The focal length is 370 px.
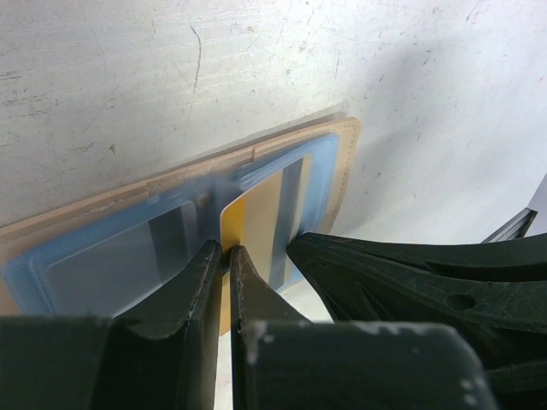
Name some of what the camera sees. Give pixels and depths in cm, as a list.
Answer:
- pale card [118, 269]: 12.8 cm
- gold card [261, 218]: 16.3 cm

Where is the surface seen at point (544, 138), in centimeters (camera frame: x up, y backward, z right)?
(7.6, -45.0, 30.8)

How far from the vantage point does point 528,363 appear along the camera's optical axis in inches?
4.90

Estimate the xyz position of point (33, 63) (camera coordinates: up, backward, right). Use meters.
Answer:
(0.035, -0.085, -0.058)

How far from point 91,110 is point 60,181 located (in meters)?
0.02

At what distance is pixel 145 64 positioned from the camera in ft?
0.34

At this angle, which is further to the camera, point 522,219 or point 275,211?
point 522,219

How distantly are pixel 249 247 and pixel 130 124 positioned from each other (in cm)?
7.9

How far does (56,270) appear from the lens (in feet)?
0.36

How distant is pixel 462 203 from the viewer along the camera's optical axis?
0.37 m

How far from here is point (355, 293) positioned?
172 mm

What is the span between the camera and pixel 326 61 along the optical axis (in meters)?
0.15

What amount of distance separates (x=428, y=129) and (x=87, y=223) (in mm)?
213

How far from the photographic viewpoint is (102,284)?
12.6 cm

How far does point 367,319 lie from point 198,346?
118 millimetres

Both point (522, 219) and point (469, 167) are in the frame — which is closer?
point (469, 167)

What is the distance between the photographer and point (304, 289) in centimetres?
24.1
